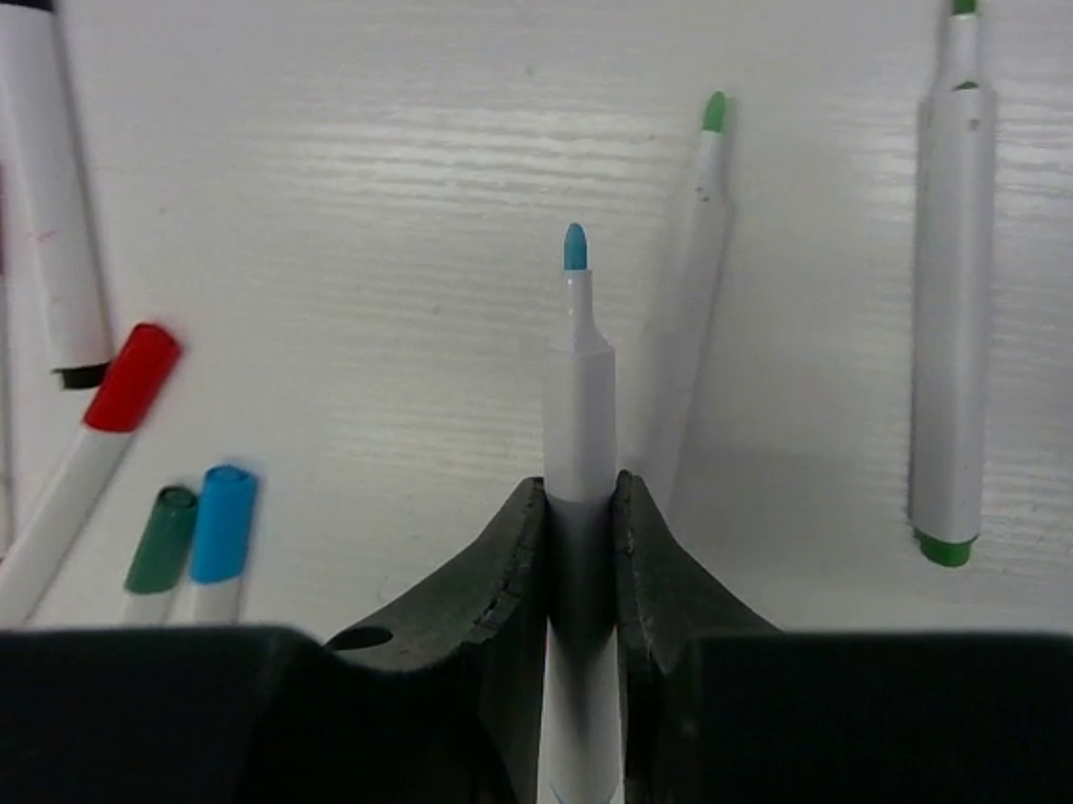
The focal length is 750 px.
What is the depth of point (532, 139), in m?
0.16
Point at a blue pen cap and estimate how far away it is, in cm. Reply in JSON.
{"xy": [230, 489], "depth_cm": 19.3}
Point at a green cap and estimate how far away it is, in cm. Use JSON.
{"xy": [158, 563], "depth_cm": 20.3}
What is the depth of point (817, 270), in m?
0.15
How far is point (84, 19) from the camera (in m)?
0.18
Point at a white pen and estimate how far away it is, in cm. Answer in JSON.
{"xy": [960, 156], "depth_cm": 13.6}
